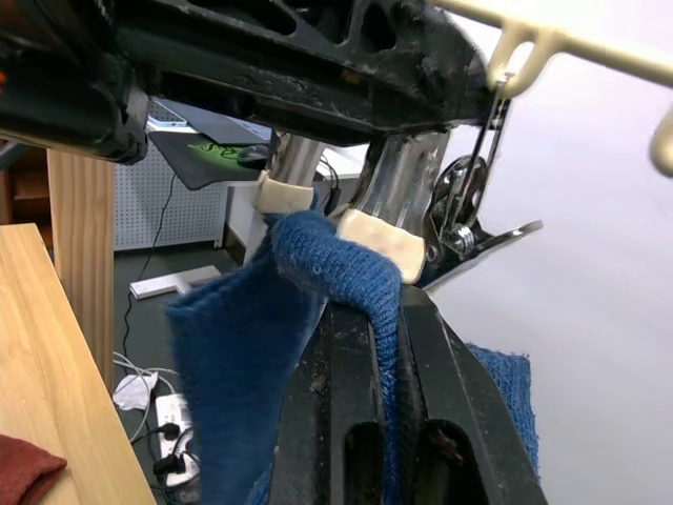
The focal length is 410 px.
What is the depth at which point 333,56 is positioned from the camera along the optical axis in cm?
7.4

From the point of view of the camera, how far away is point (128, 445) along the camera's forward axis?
25.0 centimetres

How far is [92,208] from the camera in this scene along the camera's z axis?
0.357 meters

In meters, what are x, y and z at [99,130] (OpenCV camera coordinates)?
(-0.044, -0.022, 0.075)

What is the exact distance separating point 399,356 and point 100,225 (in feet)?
1.227

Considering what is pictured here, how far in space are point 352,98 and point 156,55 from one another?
0.036m

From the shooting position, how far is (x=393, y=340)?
0.074 metres

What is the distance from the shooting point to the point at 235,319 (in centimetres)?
11.8

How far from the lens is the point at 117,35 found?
0.067 m

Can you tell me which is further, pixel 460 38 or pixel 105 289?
pixel 105 289

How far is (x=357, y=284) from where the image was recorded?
0.078m

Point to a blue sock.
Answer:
[263, 346]

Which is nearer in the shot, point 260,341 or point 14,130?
point 14,130

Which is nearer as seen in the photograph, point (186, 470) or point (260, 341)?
point (260, 341)

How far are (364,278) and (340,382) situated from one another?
2.2 centimetres

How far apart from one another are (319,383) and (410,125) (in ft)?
0.187

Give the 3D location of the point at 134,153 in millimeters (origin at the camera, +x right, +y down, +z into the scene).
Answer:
(-44, -21, 89)

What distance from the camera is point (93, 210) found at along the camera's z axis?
0.359 metres
